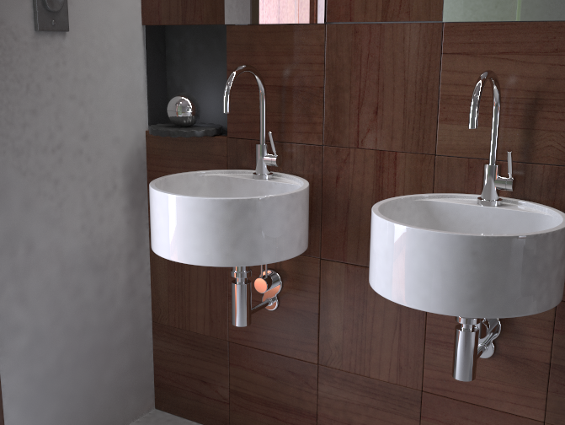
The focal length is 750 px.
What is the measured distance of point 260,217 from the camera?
1773 mm

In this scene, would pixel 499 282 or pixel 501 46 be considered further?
pixel 501 46

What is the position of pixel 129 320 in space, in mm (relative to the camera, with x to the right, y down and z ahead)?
(-491, 344, 2377)

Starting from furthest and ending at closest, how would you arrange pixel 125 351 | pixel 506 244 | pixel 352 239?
1. pixel 125 351
2. pixel 352 239
3. pixel 506 244

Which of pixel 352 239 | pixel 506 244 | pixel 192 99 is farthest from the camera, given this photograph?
pixel 192 99

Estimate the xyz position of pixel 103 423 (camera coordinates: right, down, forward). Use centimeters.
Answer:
(-56, 66, 233)

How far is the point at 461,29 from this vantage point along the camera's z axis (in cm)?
177

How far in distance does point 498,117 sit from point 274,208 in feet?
1.83

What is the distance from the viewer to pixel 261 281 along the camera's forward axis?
214 cm

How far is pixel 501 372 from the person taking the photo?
1.87 m

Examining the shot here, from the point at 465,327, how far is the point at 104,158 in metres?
1.14

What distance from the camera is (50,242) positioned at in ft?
6.74

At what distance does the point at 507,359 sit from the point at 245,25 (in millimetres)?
1123

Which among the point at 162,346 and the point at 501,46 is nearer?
the point at 501,46

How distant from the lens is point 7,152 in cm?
190

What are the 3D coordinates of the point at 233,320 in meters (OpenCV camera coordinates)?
(-0.14, 0.30, 2.06)

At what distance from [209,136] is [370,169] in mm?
510

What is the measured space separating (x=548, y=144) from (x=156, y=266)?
1.28 meters

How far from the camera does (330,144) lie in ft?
6.58

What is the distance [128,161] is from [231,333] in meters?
0.62

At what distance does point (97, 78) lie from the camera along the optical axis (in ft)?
7.00

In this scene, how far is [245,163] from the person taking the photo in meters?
2.16

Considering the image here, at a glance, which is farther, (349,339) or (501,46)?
(349,339)
